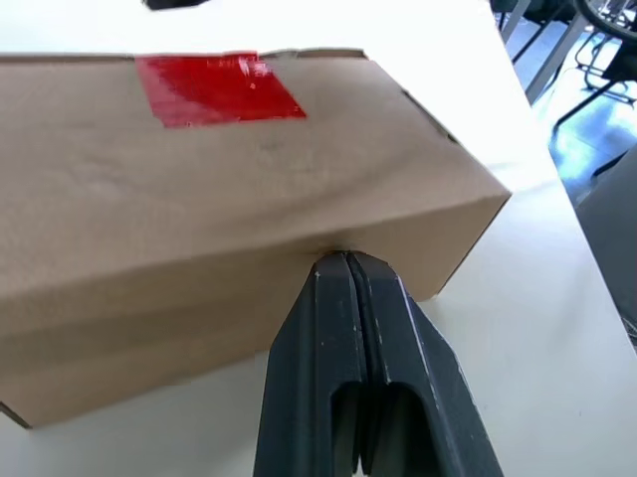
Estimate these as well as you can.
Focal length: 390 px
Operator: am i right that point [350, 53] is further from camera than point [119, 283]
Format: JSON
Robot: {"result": true}
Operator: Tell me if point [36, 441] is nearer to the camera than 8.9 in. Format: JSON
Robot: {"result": true}
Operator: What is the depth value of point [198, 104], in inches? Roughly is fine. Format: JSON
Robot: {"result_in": 5}
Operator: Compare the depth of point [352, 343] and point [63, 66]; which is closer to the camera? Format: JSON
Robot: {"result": "point [352, 343]"}
